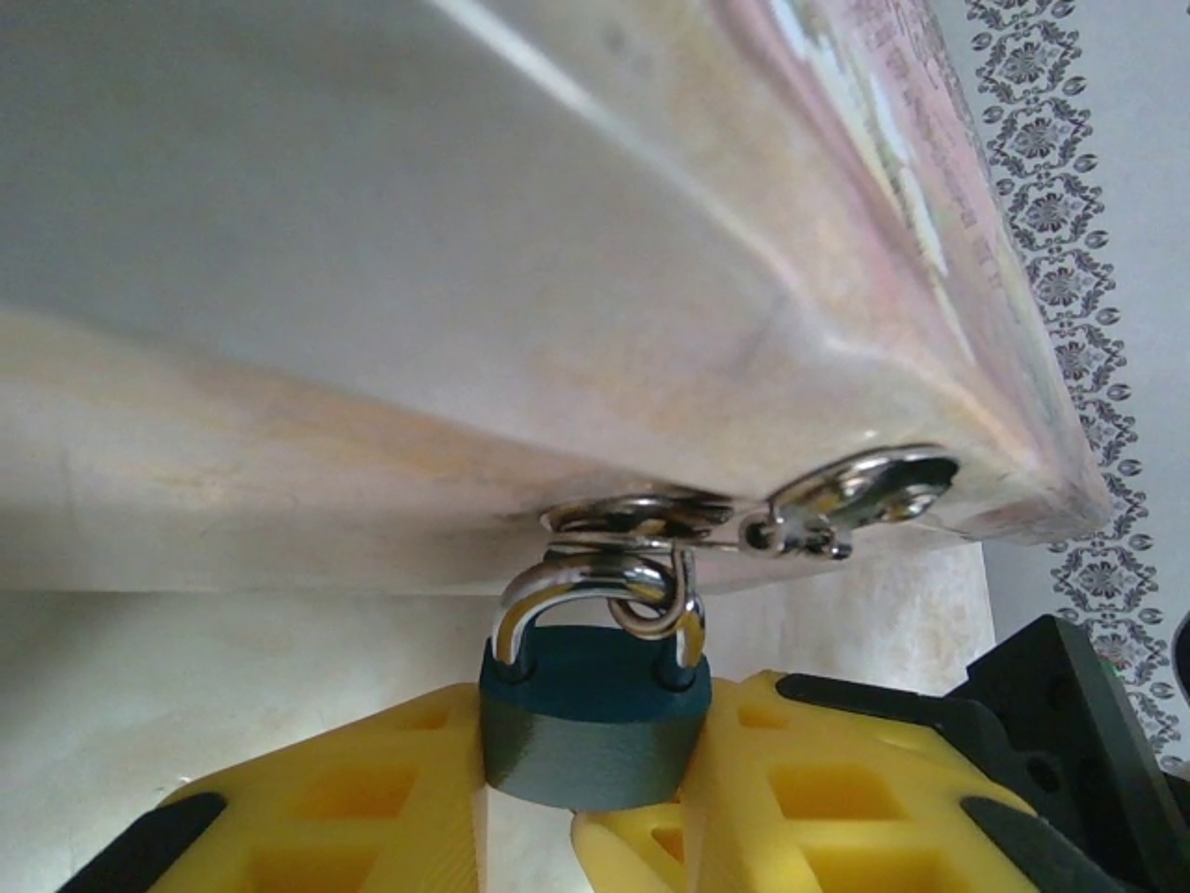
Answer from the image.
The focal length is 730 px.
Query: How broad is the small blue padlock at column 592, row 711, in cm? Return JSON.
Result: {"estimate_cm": 2.6}
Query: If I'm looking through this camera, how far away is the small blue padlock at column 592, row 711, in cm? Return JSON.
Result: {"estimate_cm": 7.7}
